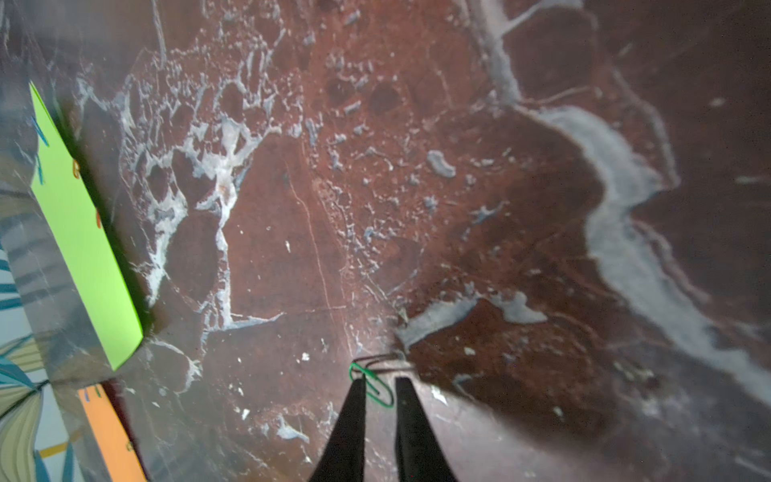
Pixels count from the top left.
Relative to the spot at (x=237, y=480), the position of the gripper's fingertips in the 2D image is higher.
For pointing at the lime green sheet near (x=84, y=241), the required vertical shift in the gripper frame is down.
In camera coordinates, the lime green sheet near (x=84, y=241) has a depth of 24.6cm.
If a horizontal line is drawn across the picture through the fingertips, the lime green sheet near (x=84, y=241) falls above it.
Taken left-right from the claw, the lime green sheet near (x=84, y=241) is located 27.0cm left.
